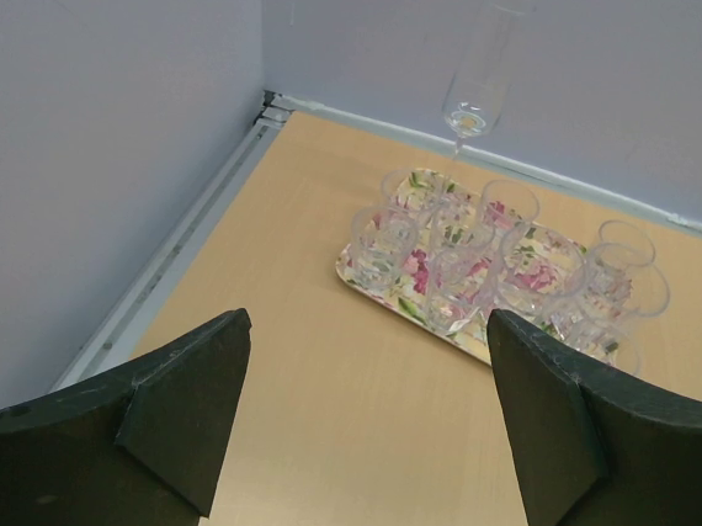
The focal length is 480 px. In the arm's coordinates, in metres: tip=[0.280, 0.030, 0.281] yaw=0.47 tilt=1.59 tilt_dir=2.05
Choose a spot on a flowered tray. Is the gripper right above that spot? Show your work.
Flowered tray: pixel (404, 298)
Where the gripper would land: (316, 521)
Error right in the picture ≈ 0.070 m
Error up in the picture ≈ 0.208 m
Picture right, in the arm's axes = (cos(yaw), sin(yaw)) = (cos(0.47), sin(0.47)) = (0.892, 0.453)
Picture up, in the arm's axes = (-sin(yaw), cos(yaw)) = (-0.453, 0.892)
Move = error right × picture right + error up × picture up = 0.070 × (0.892, 0.453) + 0.208 × (-0.453, 0.892) = (-0.032, 0.217) m
New position = tip + move = (0.280, 0.030) + (-0.032, 0.217) = (0.248, 0.247) m
Distance to move = √((-0.032)² + 0.217²) = 0.219 m
Lined up (within 0.02 m)? 0.219 ≥ 0.02, so no
